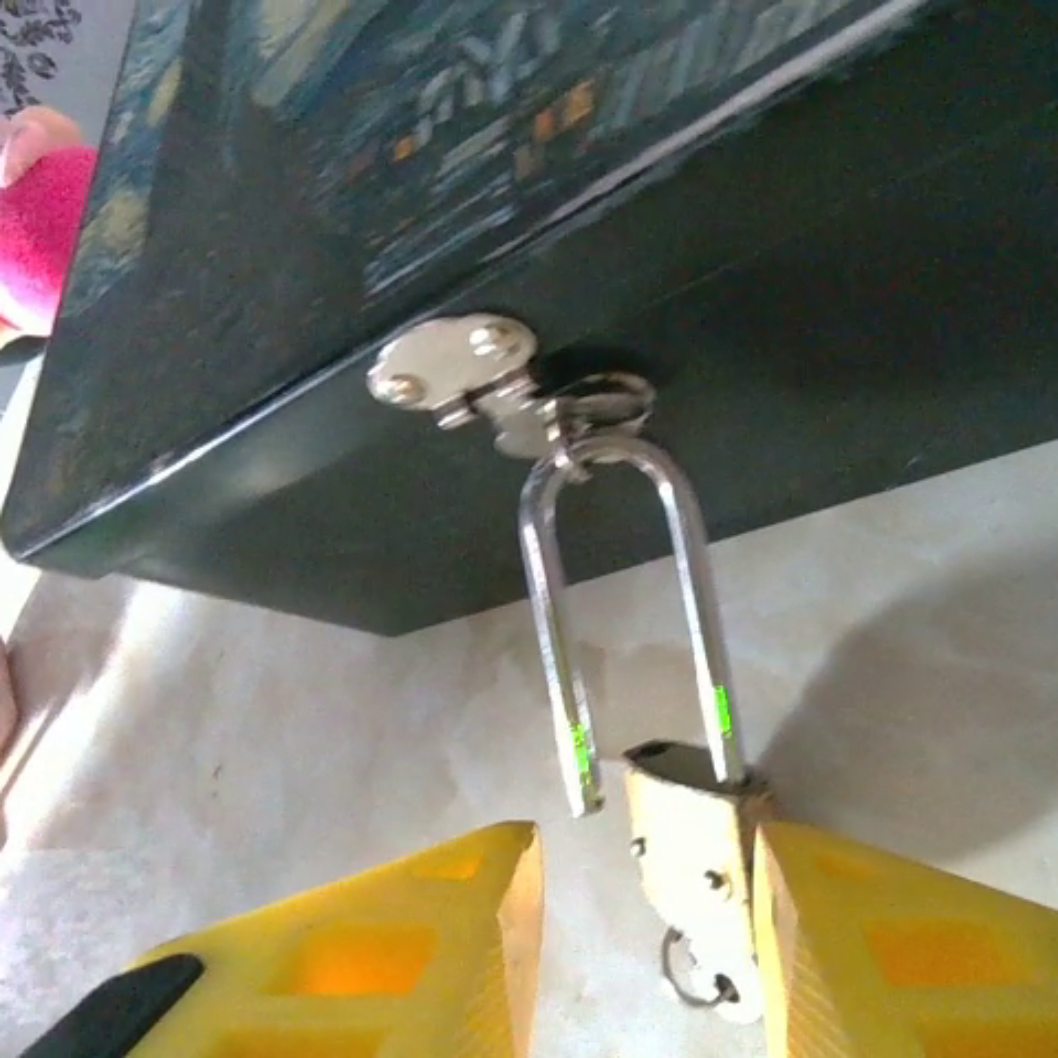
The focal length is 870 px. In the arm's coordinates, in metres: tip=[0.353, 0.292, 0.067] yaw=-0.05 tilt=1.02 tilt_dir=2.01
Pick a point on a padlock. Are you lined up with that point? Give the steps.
Padlock: at (688, 849)
Spot straight below the gripper: (864, 875)
Error right in the image ≈ -0.018 m
Error up in the image ≈ 0.004 m
Image right, in the arm's axes = (cos(yaw), sin(yaw)) = (cos(-0.05), sin(-0.05)) = (0.999, -0.050)
Image up, in the arm's axes = (-sin(yaw), cos(yaw)) = (0.050, 0.999)
Move = error right · image right + error up · image up = -0.018 · (0.999, -0.050) + 0.004 · (0.050, 0.999) = (-0.018, 0.005) m
New position = tip + move = (0.353, 0.292) + (-0.018, 0.005) = (0.335, 0.297) m
Distance to move = √((-0.018)² + 0.005²) = 0.019 m
Lined up (within 0.02 m)? 0.019 < 0.02, so yes
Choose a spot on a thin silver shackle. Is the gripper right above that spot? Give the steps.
Thin silver shackle: at (695, 578)
Spot straight below the gripper: (864, 875)
Error right in the image ≈ -0.003 m
Error up in the image ≈ 0.038 m
Image right, in the arm's axes = (cos(yaw), sin(yaw)) = (cos(-0.05), sin(-0.05)) = (0.999, -0.050)
Image up, in the arm's axes = (-sin(yaw), cos(yaw)) = (0.050, 0.999)
Move = error right · image right + error up · image up = -0.003 · (0.999, -0.050) + 0.038 · (0.050, 0.999) = (-0.001, 0.038) m
New position = tip + move = (0.353, 0.292) + (-0.001, 0.038) = (0.352, 0.330) m
Distance to move = √((-0.001)² + 0.038²) = 0.038 m
Lined up (within 0.02 m)? 0.038 ≥ 0.02, so no
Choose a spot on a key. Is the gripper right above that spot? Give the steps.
Key: at (715, 977)
Spot straight below the gripper: (864, 875)
Error right in the image ≈ -0.022 m
Error up in the image ≈ -0.014 m
Image right, in the arm's axes = (cos(yaw), sin(yaw)) = (cos(-0.05), sin(-0.05)) = (0.999, -0.050)
Image up, in the arm's axes = (-sin(yaw), cos(yaw)) = (0.050, 0.999)
Move = error right · image right + error up · image up = -0.022 · (0.999, -0.050) + (-0.014) · (0.050, 0.999) = (-0.023, -0.013) m
New position = tip + move = (0.353, 0.292) + (-0.023, -0.013) = (0.330, 0.279) m
Distance to move = √((-0.023)² + (-0.013)²) = 0.026 m
Lined up (within 0.02 m)? 0.026 ≥ 0.02, so no
